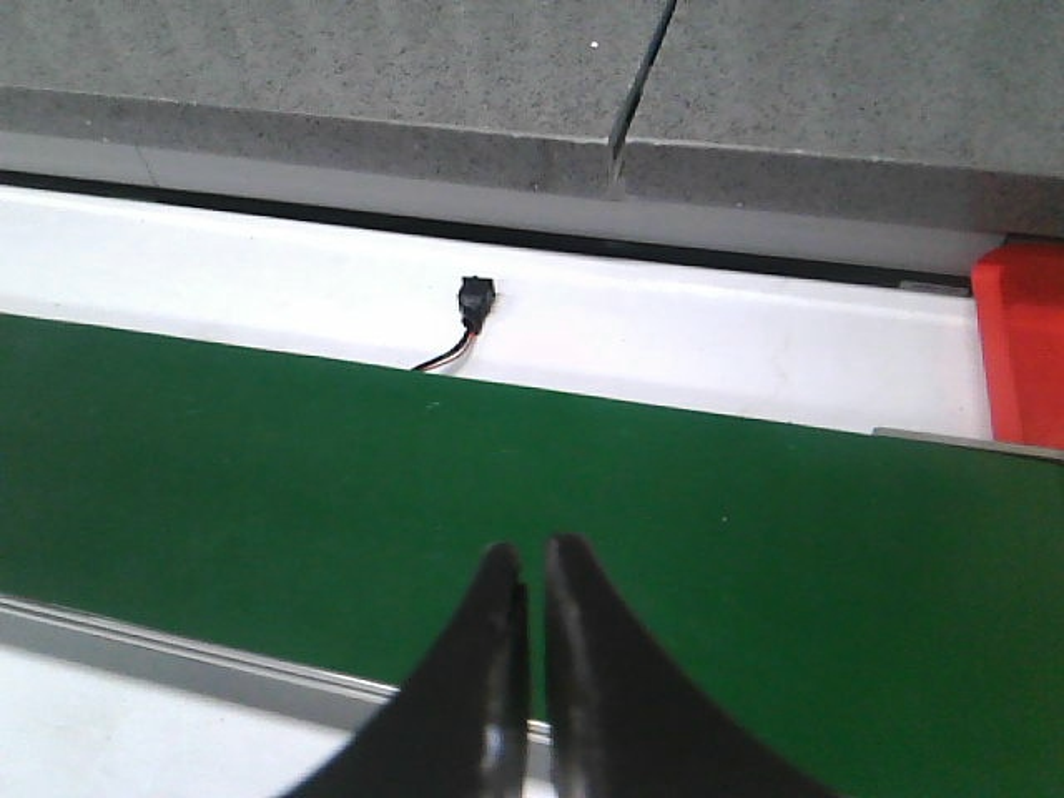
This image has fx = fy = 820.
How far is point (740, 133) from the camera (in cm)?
45.8
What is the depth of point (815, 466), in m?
0.34
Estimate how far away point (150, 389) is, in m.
0.41
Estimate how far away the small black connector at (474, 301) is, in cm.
54.7
